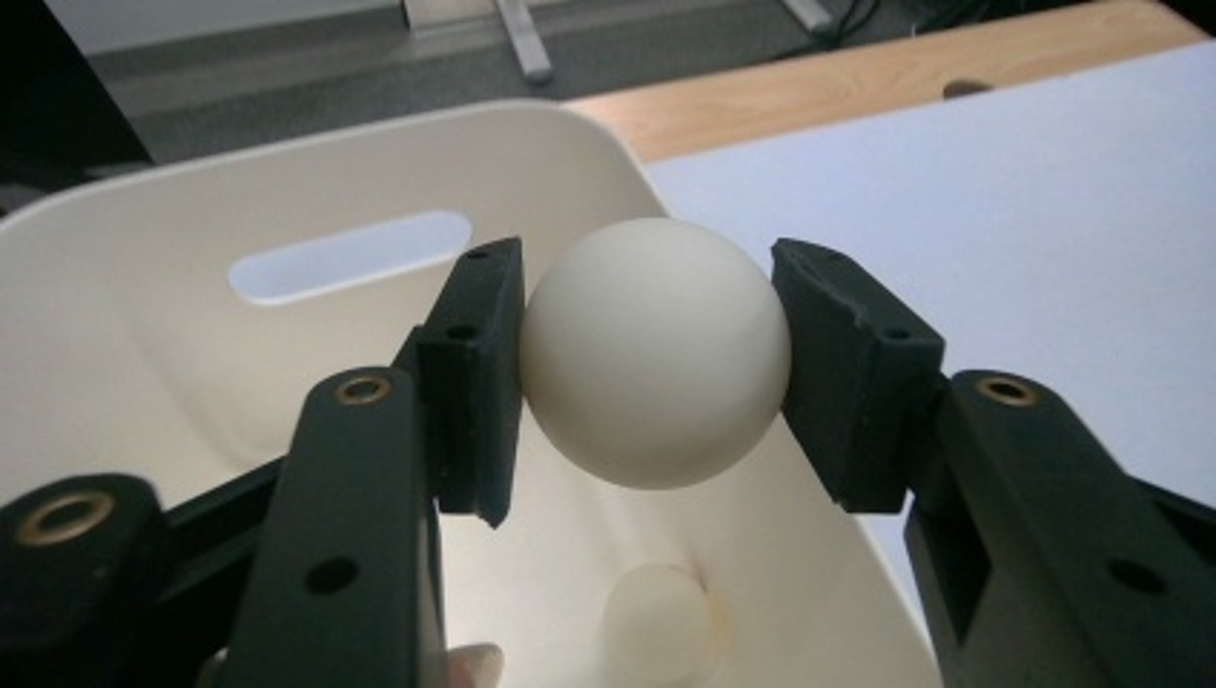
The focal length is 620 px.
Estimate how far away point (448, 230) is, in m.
0.36
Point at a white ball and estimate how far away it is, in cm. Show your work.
Position in the image: (655, 351)
Opposite edges: (523, 354), (790, 354)
Apparent size = 790 - 523 = 267 px
Physical size: about 4.4 cm
Distance from the camera = focal length * physical size / apparent size = 620 * 4.4 / 267 = 10.2 cm
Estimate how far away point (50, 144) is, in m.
1.16
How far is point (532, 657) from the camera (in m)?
0.24
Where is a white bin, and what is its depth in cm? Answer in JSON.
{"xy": [173, 356], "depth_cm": 21.6}
